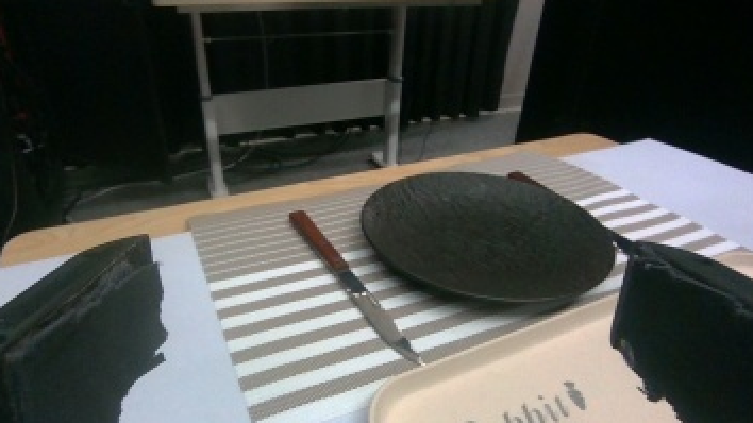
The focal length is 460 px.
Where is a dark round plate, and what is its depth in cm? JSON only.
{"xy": [475, 232], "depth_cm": 41.1}
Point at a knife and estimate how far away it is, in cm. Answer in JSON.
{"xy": [377, 317], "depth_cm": 32.6}
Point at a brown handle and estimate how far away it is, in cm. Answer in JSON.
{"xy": [303, 224], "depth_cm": 42.0}
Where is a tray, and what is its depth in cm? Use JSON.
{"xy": [526, 415], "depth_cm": 25.7}
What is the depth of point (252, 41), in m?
1.87
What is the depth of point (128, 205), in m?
1.78
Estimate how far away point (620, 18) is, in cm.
130.4
